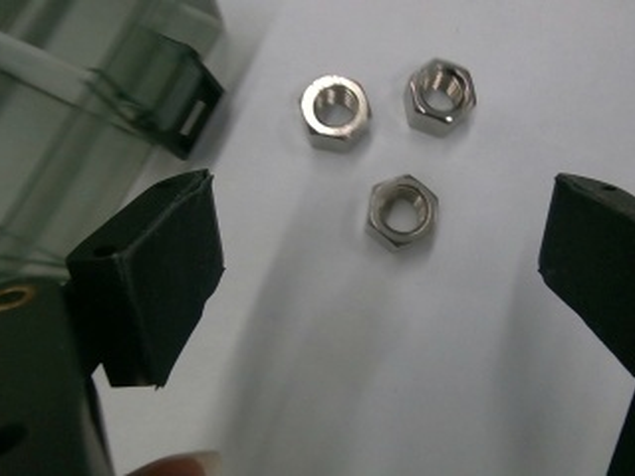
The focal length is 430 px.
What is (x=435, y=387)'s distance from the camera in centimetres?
13.1

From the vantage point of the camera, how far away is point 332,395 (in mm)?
132

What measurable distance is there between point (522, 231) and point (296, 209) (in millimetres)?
76

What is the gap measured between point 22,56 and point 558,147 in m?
0.162

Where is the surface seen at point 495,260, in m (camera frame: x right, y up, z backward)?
(0.059, -0.008, -0.137)

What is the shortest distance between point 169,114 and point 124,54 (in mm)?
18

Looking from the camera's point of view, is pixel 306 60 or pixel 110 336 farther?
pixel 306 60

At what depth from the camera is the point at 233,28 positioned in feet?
0.505

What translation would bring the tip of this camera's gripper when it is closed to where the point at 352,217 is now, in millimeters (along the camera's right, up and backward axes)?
(-3, 2, -35)

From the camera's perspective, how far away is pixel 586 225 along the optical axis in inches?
3.31

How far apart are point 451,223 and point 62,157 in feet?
0.363

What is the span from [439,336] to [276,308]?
0.171ft

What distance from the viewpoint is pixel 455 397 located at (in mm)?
130

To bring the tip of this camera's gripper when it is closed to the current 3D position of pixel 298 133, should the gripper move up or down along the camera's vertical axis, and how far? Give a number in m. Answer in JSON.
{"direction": "up", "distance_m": 0.031}

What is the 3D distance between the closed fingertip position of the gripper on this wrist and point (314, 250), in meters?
0.038

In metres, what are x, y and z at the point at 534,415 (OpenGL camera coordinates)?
(0.068, -0.056, -0.128)

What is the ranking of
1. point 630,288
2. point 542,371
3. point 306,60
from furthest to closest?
point 306,60 → point 542,371 → point 630,288

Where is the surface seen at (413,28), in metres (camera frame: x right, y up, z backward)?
(0.035, 0.075, -0.152)

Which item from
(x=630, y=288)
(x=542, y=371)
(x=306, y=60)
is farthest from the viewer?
(x=306, y=60)

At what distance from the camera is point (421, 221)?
0.445 ft

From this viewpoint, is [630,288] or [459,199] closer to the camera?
[630,288]

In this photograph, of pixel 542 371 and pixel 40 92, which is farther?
pixel 40 92

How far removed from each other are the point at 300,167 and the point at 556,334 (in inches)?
3.92

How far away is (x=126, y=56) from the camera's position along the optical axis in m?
0.112

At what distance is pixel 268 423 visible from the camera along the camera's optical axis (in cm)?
13.2

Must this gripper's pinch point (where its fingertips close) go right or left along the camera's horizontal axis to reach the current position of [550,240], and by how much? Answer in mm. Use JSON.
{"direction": "right", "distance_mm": 40}

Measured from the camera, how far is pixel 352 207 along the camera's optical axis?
14.2 cm
